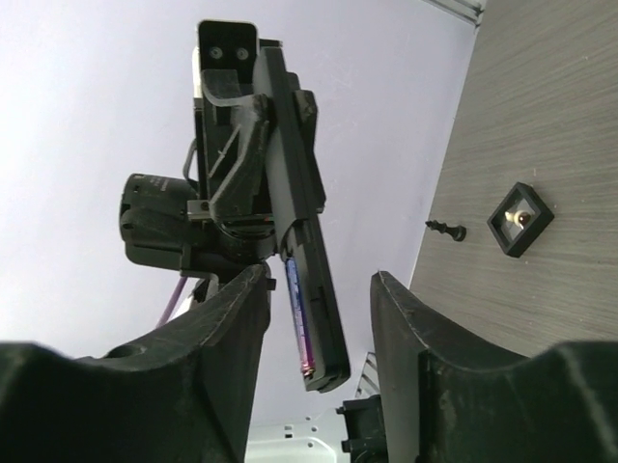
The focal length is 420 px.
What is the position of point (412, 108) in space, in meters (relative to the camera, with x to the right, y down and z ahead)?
(0.207, -0.245, 0.824)

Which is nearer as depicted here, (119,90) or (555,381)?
(555,381)

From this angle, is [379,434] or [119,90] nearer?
[379,434]

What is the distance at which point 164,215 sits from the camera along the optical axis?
0.33m

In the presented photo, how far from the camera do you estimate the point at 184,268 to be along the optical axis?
345 mm

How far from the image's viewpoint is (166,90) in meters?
0.73

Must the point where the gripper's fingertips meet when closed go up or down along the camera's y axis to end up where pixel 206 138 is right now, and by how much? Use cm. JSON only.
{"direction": "up", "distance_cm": 7.4}

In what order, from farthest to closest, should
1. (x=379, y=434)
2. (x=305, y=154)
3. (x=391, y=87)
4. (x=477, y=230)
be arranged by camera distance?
(x=391, y=87), (x=477, y=230), (x=379, y=434), (x=305, y=154)

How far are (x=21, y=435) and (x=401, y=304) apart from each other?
0.08 meters

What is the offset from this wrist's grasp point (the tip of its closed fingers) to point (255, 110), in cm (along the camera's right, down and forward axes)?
(-2.4, -6.6, 1.9)

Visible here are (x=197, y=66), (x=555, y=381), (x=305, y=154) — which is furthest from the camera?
(x=197, y=66)

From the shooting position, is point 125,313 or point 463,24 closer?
point 125,313

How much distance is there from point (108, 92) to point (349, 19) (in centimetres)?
45.3

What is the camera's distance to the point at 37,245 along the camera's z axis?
0.70 metres

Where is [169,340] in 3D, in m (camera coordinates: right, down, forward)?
(-0.028, 0.022, 0.085)

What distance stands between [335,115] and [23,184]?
1.779 feet

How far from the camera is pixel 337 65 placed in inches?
31.08

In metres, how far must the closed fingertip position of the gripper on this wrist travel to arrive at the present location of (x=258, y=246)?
0.19

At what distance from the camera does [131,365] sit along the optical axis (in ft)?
0.22

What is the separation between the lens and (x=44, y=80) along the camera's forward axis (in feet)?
2.26

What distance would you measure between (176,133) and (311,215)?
2.108ft

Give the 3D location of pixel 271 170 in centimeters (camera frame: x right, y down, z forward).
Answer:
(-1.6, -2.6, 18.0)

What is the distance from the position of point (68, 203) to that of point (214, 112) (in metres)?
0.56

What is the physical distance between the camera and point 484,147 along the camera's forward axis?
2.117 ft

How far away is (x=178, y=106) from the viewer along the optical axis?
73.3 cm

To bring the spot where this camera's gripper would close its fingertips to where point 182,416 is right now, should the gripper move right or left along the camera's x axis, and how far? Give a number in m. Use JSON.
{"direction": "left", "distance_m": 0.023}

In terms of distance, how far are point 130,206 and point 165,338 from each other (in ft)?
0.89
